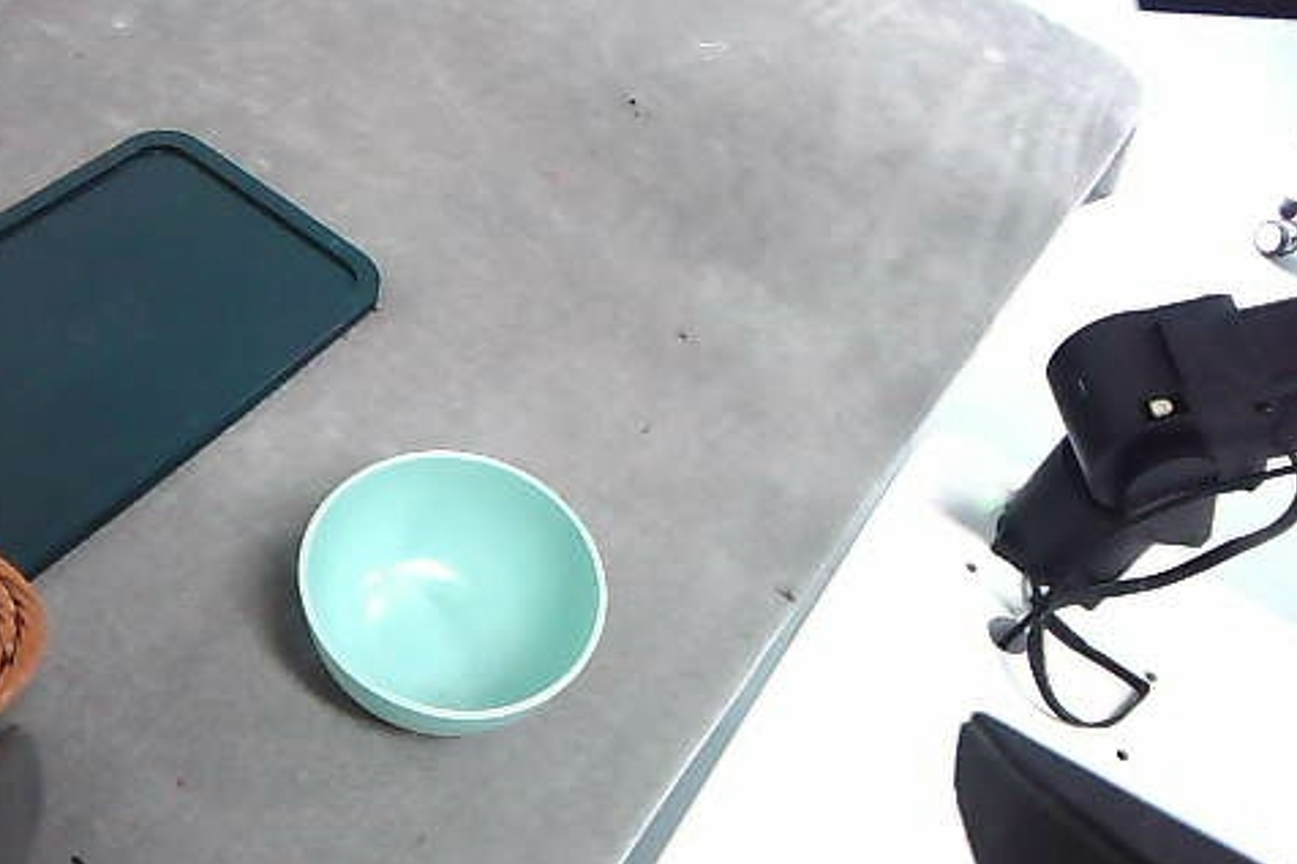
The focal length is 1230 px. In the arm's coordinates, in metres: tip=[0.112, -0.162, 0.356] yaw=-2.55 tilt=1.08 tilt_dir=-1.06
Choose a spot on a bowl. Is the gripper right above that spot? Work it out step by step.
Bowl: pixel (456, 598)
Spot straight below the gripper: below the image
Gap right in the image: about 0.027 m
Gap up in the image: about 0.242 m
Image right, in the arm's axes = (cos(yaw), sin(yaw)) = (cos(-2.55), sin(-2.55)) = (-0.830, -0.558)
Image up, in the arm's axes = (-sin(yaw), cos(yaw)) = (0.558, -0.830)
Move = gap right * image right + gap up * image up = 0.027 * (-0.830, -0.558) + 0.242 * (0.558, -0.830) = (0.113, -0.216) m
New position = tip + move = (0.112, -0.162) + (0.113, -0.216) = (0.225, -0.378) m
Distance to move = sqrt(0.113^2 + (-0.216)^2) = 0.244 m
Lined up (within 0.02 m)? 0.244 >= 0.02, so no
